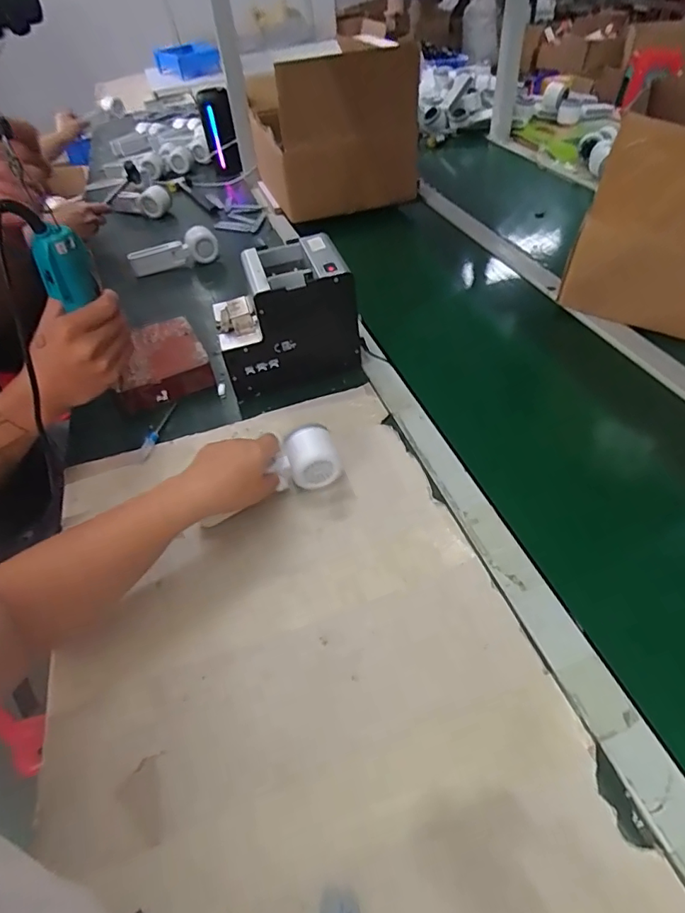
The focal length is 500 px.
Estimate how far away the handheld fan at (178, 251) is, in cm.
98.3
